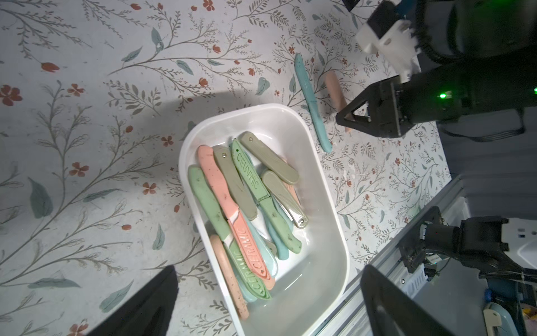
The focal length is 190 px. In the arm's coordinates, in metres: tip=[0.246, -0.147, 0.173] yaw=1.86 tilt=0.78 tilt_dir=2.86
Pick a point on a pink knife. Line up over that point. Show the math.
Pink knife: pixel (205, 154)
Spot straight below the gripper: (212, 233)
Error right in the image ≈ -0.010 m
Error up in the image ≈ 0.085 m
Image right, in the arm's axes = (cos(yaw), sin(yaw)) = (cos(1.86), sin(1.86)) = (-0.285, 0.958)
Image up, in the arm's axes = (-sin(yaw), cos(yaw)) = (-0.958, -0.285)
Move = error right * image right + error up * image up = -0.010 * (-0.285, 0.958) + 0.085 * (-0.958, -0.285) = (-0.079, -0.034) m
Goal = tip + move = (0.246, -0.147) + (-0.079, -0.034) = (0.167, -0.181) m
Length of the move = sqrt((-0.079)^2 + (-0.034)^2) = 0.086 m
Lined up already (within 0.02 m)? 0.086 >= 0.02, so no
